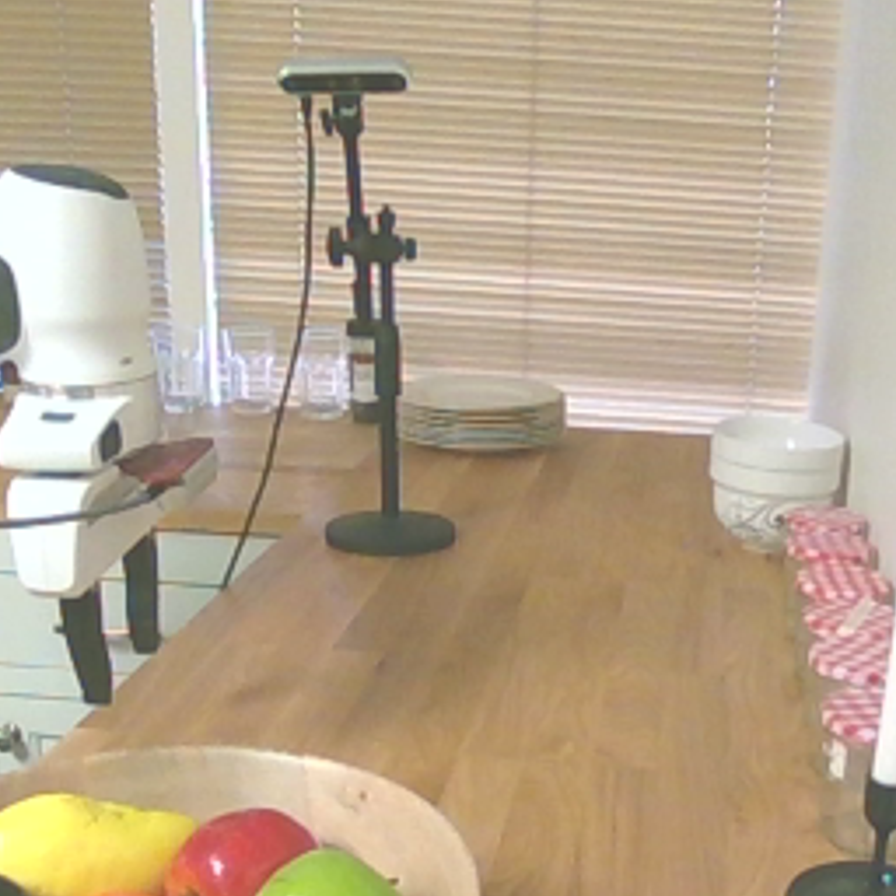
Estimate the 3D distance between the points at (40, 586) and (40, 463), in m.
0.077
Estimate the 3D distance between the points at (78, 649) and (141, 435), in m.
0.152
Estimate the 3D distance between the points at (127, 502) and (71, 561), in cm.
9.7
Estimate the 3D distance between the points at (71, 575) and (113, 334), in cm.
15.6
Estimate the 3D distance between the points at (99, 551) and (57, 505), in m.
0.058
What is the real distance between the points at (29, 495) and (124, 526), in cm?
9.4
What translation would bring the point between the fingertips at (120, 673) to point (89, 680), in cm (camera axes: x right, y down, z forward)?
-0.3, 0.2, -5.3
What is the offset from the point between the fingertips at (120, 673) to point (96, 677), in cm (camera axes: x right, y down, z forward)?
0.2, -0.1, -5.5
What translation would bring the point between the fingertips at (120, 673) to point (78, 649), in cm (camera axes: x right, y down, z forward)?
-0.5, -2.0, -6.6
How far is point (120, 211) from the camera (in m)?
0.858
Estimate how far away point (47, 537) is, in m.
0.850
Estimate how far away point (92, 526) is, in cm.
88.5
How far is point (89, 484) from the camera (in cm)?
85.7
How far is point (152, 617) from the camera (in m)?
1.018
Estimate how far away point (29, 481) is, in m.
0.852
